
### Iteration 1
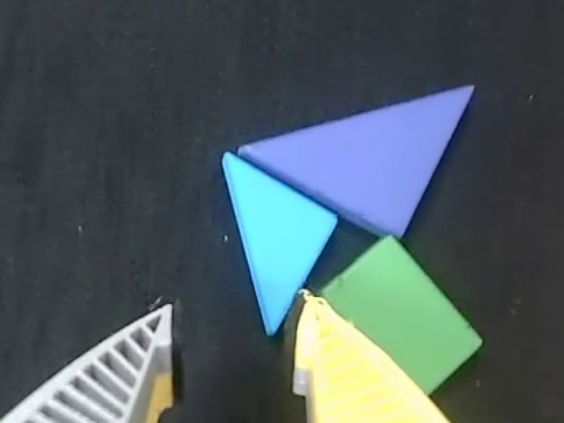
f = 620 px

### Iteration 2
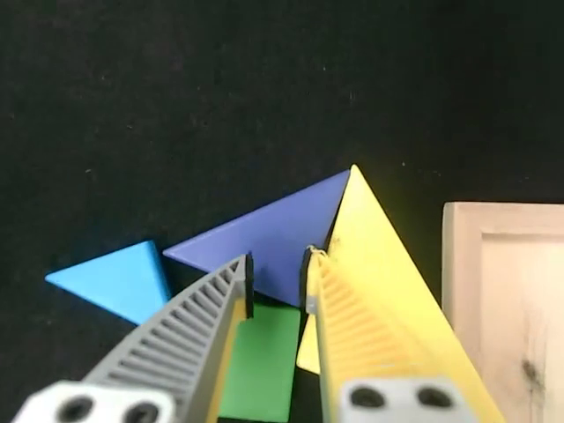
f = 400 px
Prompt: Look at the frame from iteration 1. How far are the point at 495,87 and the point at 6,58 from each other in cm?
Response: 13.7 centimetres

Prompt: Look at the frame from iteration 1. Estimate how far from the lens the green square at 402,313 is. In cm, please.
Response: 15.6 centimetres

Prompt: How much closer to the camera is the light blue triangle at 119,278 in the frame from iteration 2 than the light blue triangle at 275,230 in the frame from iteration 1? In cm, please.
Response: 3.3 centimetres

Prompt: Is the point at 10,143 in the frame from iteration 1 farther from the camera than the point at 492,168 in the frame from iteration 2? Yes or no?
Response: yes

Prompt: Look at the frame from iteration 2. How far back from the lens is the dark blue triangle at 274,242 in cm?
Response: 12.7 centimetres

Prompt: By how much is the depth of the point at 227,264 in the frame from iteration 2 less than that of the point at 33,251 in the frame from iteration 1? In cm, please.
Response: 4.0 centimetres

